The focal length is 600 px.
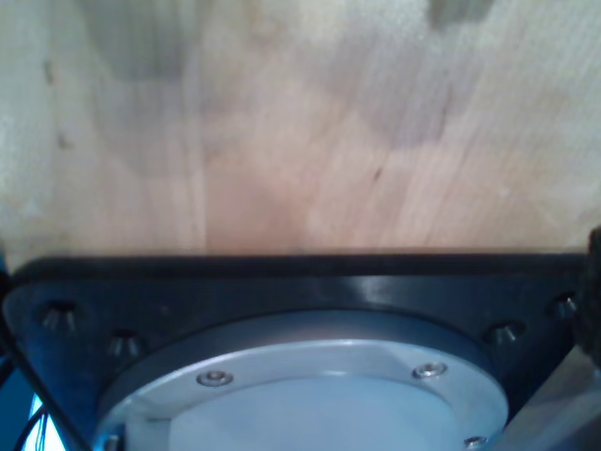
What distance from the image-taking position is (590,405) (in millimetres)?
214

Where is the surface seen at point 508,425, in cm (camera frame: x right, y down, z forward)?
(7.4, 7.2, 21.7)

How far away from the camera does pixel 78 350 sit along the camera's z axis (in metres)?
0.144

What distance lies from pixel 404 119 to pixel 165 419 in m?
0.097

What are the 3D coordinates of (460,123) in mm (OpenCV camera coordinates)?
(30, -19, 112)

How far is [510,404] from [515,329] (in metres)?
0.047

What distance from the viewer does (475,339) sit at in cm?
15.9

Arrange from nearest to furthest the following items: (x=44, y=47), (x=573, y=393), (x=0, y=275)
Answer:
(x=44, y=47) < (x=0, y=275) < (x=573, y=393)

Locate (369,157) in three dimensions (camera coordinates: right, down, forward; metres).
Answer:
(0.013, -0.013, 0.116)

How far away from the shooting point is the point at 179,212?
122 mm

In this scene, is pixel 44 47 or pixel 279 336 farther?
pixel 279 336

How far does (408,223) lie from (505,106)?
0.109ft

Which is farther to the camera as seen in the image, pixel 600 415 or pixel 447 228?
pixel 600 415

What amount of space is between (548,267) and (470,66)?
6.2 cm

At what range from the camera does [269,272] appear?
13.3 cm

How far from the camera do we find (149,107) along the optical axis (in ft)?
0.334

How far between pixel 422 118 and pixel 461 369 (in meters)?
0.074

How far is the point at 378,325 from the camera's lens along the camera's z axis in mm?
141

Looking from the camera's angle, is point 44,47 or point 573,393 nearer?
point 44,47

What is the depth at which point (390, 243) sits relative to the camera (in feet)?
0.447

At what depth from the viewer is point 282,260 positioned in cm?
13.5

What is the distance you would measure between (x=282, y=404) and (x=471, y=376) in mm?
52

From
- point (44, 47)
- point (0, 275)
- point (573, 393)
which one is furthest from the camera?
point (573, 393)
